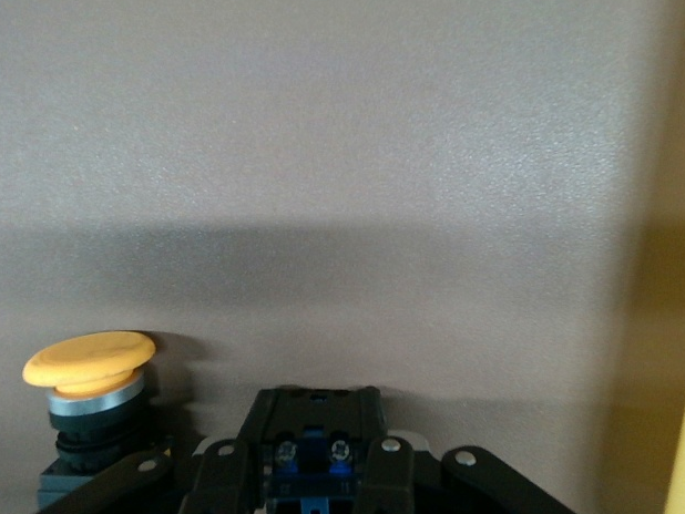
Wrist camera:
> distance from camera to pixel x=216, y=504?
About 8.8 centimetres.
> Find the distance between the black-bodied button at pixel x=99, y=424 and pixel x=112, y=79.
Roughly 12.2 centimetres.
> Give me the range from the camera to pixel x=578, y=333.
14.5 centimetres from the camera.
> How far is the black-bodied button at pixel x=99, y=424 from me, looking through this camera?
14.1 centimetres.
